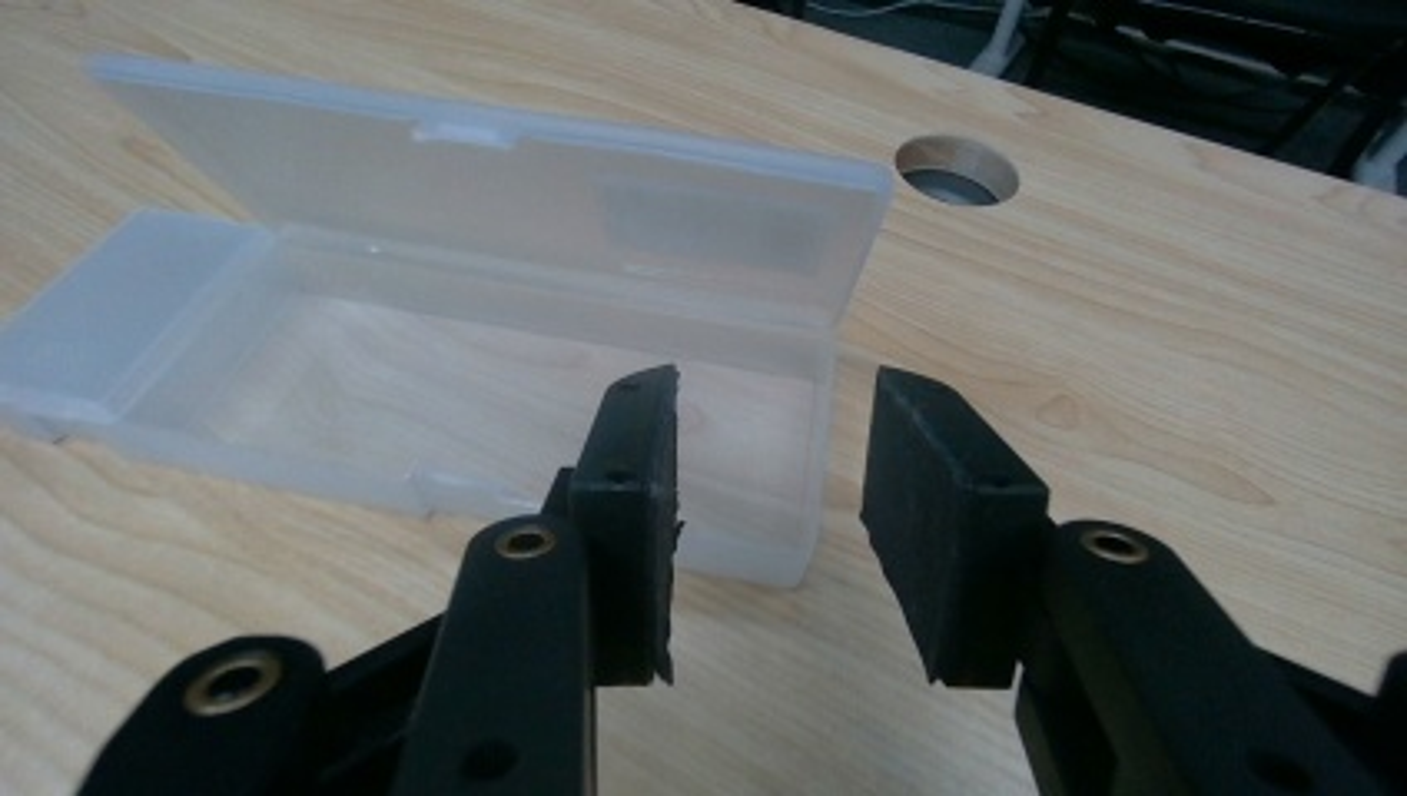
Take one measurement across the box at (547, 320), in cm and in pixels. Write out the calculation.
Real span ≈ 22.9 cm
Edges: (112, 235), (832, 376)
Apparent span = sqrt((832 - 112)^2 + (376 - 235)^2) = 734 px
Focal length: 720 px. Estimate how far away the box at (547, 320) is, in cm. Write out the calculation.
Distance = focal length * real span / apparent span = 720 * 22.9 / 734 = 22.5 cm
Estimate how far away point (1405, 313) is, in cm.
24.9
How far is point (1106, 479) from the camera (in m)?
0.20
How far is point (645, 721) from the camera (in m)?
0.15
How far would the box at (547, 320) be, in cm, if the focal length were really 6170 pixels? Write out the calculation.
Distance = focal length * real span / apparent span = 6170 * 22.9 / 734 = 192.5 cm
